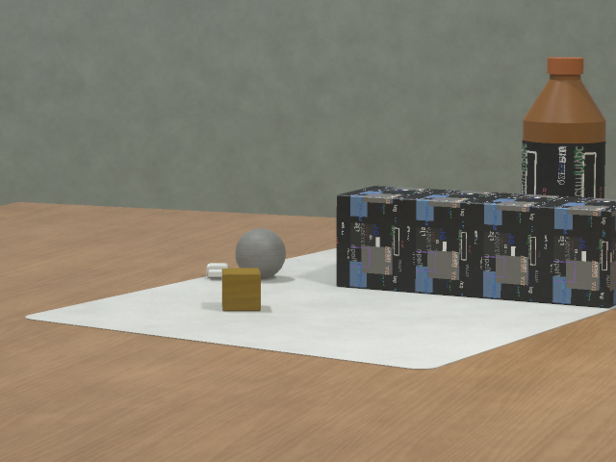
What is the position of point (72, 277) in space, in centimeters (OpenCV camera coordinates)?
(-18.6, 3.7, 160.3)

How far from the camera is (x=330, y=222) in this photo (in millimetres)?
1943

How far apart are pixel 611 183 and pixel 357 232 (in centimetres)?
353.9

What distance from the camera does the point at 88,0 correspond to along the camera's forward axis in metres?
4.996

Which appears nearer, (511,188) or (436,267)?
(436,267)

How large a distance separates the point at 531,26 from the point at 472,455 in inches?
157.79

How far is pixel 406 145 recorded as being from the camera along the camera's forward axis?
16.452 ft

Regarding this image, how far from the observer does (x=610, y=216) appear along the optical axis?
57.29 inches

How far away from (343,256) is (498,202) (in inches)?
5.16

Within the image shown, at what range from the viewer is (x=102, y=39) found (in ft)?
16.428

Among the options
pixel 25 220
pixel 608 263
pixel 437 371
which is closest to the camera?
pixel 437 371

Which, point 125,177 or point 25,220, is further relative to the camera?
point 125,177

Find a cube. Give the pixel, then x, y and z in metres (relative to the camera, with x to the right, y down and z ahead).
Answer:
(241, 290), at (-0.048, 0.042, 1.445)

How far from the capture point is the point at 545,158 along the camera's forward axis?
1663mm

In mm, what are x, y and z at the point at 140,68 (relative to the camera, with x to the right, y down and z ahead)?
(-415, -401, 5013)

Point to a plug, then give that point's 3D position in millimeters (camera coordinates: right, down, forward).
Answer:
(215, 269), at (-73, 31, 1594)

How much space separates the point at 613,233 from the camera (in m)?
1.462

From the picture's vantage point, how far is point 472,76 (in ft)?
16.359

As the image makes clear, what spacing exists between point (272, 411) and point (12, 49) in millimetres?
3990
